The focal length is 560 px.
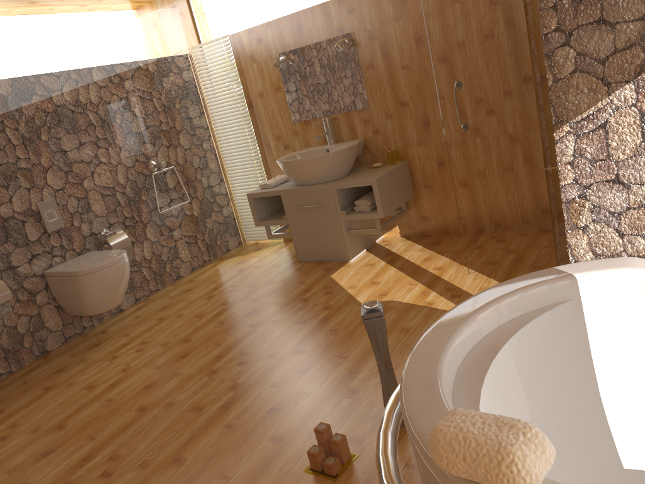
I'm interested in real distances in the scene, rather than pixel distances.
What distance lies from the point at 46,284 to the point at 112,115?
1303 mm

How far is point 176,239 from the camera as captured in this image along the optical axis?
4.50 meters

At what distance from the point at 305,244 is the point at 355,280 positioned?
2.26ft

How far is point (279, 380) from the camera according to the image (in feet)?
8.44

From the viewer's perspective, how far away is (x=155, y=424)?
8.09 feet

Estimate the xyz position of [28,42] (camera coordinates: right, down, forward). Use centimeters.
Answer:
(-188, -128, 358)

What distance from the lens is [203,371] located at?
2.85 meters

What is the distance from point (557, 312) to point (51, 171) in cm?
338

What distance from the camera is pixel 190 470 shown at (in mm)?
2090

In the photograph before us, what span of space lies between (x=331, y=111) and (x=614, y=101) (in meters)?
2.38

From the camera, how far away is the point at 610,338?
131 cm

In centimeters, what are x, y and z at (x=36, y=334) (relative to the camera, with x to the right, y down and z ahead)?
(-182, 59, 356)

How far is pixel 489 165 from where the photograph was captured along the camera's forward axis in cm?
306

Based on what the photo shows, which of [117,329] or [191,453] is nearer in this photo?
[191,453]

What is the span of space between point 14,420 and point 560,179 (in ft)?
9.31

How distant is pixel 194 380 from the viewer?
2.78 meters

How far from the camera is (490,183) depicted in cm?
309

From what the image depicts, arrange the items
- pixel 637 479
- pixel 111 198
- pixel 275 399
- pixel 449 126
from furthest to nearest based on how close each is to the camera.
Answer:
pixel 111 198, pixel 449 126, pixel 275 399, pixel 637 479

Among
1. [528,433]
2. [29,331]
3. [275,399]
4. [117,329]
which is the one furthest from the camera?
[117,329]

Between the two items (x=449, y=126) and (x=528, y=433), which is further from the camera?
(x=449, y=126)

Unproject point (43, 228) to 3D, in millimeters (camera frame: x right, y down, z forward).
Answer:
(-1810, -88, 3619)

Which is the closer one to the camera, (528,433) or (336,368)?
(528,433)

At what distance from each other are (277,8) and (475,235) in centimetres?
241
